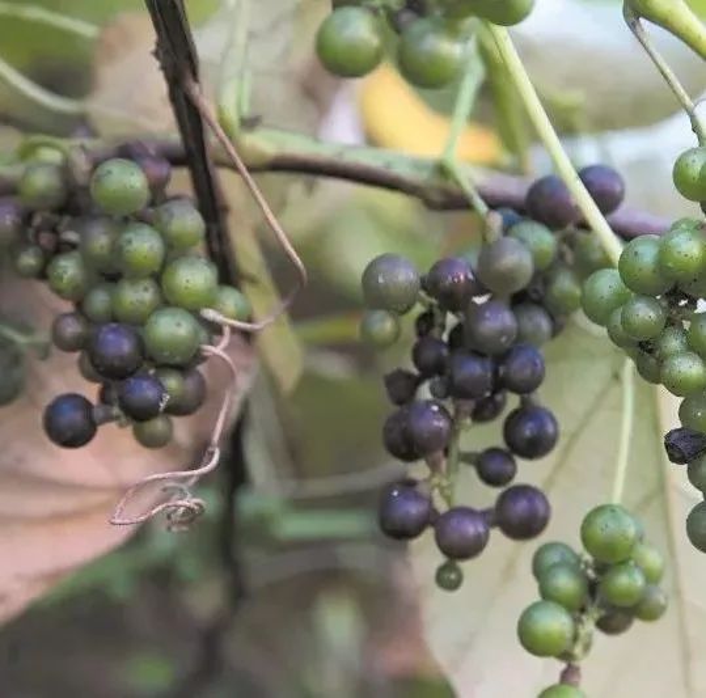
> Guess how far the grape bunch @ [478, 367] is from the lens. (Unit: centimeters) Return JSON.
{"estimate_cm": 37.6}
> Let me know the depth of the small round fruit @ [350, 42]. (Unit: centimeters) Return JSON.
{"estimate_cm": 37.3}
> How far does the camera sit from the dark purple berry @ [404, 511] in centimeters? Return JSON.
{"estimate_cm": 38.4}
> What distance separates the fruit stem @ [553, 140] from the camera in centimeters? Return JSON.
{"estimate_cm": 36.8}
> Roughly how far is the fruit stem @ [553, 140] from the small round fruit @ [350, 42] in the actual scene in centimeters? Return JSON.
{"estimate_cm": 3.7}
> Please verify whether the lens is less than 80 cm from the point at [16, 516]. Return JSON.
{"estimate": true}
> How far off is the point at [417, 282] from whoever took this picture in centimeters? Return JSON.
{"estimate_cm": 37.7}
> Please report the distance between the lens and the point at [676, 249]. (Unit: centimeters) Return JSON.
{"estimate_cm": 32.3}
